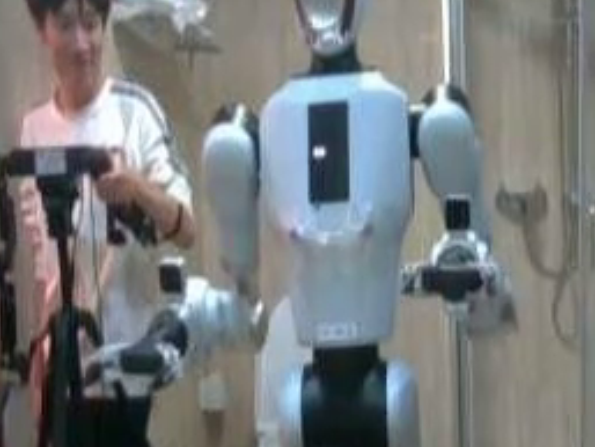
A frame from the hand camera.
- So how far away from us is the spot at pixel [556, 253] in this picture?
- 8.4 feet.
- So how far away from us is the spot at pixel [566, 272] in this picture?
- 8.4 feet.
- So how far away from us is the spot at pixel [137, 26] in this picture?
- 7.3 feet.
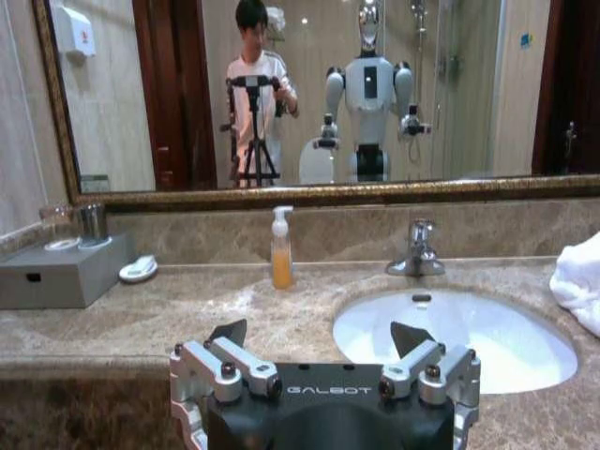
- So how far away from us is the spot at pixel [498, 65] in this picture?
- 6.8 feet.
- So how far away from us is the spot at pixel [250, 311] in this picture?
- 2.2 feet.
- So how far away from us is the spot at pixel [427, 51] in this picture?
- 8.8 feet.
